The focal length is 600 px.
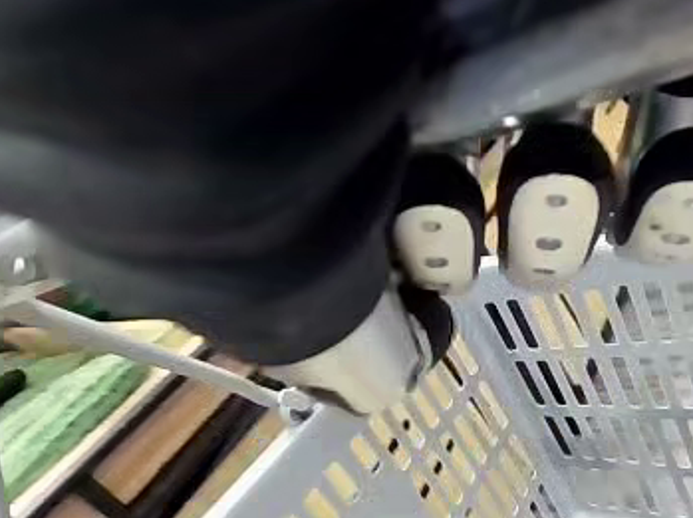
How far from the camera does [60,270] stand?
0.244ft

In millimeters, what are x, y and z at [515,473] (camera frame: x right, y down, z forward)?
(98, 126, 333)

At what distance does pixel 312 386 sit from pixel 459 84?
0.053m

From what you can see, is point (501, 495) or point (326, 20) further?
point (501, 495)

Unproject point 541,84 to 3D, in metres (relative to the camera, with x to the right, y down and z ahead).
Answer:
(0.021, -0.019, 0.064)

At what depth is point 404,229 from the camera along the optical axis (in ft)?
0.304

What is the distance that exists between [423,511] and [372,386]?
0.722ft

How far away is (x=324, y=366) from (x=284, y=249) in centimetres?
2.8

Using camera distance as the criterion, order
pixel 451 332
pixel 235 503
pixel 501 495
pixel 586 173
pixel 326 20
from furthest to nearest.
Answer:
1. pixel 501 495
2. pixel 235 503
3. pixel 451 332
4. pixel 586 173
5. pixel 326 20

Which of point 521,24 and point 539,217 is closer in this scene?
point 521,24

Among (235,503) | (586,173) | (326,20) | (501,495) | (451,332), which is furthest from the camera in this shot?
(501,495)

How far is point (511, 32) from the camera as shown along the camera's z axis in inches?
2.43

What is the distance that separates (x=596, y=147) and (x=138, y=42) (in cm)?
6.5

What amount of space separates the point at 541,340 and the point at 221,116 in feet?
0.883

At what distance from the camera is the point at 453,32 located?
0.064m

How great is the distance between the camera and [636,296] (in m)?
0.252

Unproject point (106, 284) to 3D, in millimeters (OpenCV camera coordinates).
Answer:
(-27, 3, 72)

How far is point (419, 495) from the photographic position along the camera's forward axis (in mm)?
293

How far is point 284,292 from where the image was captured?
7.1 centimetres

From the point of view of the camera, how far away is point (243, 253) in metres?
0.066

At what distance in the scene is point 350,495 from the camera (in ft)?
0.855

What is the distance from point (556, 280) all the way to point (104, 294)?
72 mm

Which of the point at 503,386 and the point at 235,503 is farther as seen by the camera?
the point at 503,386
